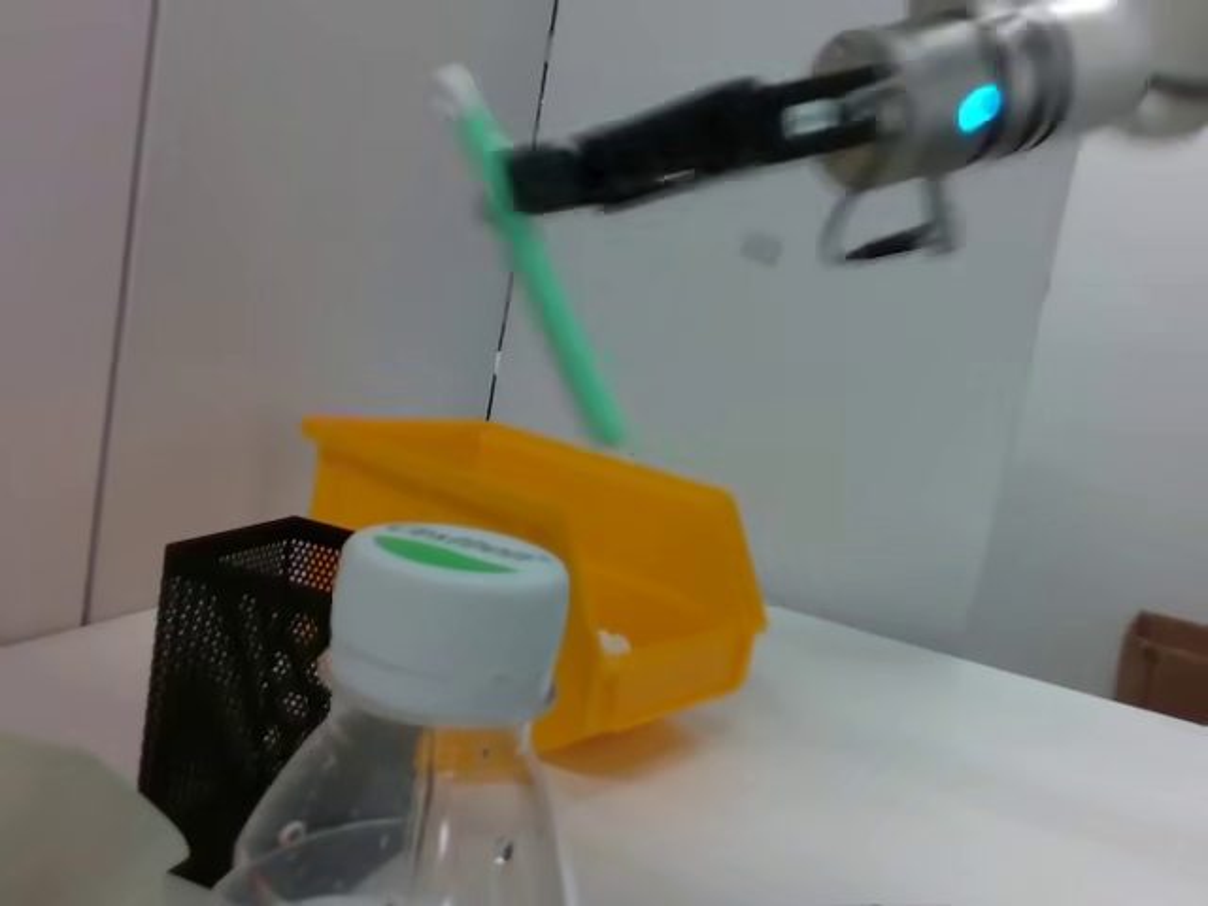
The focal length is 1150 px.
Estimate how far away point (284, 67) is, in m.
0.657
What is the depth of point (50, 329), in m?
0.543
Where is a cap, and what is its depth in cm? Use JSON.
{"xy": [446, 614], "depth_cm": 13.7}
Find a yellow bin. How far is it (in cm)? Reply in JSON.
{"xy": [652, 548], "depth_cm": 64.0}
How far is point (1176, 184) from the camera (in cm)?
240.2
